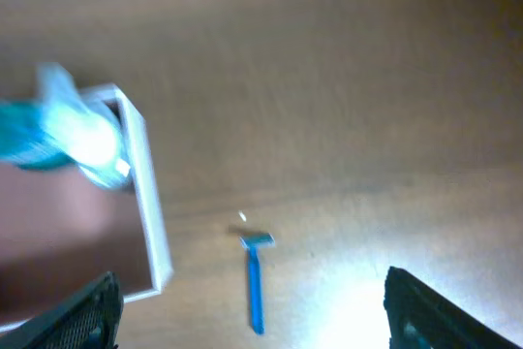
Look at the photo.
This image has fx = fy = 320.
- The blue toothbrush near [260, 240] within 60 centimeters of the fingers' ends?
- yes
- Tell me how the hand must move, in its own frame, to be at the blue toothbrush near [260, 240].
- 2.1 centimeters right; 16.2 centimeters down; 24.2 centimeters forward
